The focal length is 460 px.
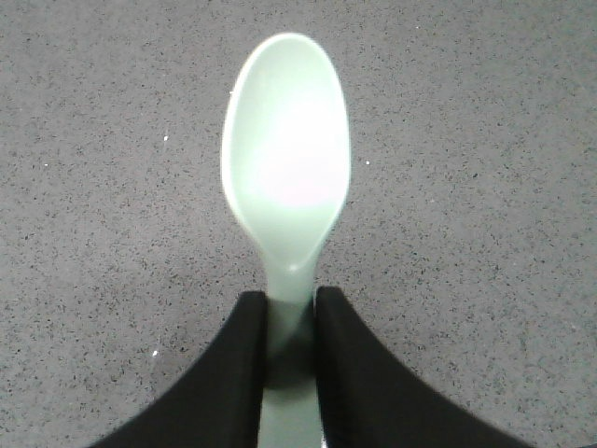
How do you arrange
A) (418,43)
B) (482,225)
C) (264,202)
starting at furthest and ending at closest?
1. (418,43)
2. (482,225)
3. (264,202)

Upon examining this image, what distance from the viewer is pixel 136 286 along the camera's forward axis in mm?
402

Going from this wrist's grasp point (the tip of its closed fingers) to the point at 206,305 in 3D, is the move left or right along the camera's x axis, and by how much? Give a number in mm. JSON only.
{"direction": "left", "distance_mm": 70}

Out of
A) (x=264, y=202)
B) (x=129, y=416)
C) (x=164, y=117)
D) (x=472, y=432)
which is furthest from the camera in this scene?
(x=164, y=117)

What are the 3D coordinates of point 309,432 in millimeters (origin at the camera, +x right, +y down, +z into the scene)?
(5, 58, 119)

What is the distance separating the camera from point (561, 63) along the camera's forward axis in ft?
1.697

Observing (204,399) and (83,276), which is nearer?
(204,399)

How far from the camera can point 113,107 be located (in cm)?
47.3

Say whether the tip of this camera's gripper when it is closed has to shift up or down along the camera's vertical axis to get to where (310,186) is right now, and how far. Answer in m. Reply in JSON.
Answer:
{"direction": "up", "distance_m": 0.035}

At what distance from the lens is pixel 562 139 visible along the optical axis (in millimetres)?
477

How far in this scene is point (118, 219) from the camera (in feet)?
1.398

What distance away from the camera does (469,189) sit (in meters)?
0.452

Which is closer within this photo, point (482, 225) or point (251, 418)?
point (251, 418)

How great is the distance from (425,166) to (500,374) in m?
0.197

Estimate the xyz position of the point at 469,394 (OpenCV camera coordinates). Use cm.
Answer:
(14.7, 15.4, 37.8)

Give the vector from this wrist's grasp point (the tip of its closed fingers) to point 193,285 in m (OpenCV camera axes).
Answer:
(-0.083, 0.040, 0.284)

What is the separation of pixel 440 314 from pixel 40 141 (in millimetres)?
408

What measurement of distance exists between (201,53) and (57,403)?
360 millimetres

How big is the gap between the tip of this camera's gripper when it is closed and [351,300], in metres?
0.295

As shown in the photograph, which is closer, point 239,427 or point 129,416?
point 239,427

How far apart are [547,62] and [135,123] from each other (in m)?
0.450

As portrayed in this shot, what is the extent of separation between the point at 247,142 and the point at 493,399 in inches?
14.29

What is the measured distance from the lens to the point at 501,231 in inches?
17.15

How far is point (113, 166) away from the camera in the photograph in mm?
447

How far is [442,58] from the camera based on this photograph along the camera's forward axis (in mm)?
515

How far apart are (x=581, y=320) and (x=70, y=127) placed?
50.6 cm

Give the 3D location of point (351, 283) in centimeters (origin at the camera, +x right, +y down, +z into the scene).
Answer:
(5.6, 7.0, 41.1)
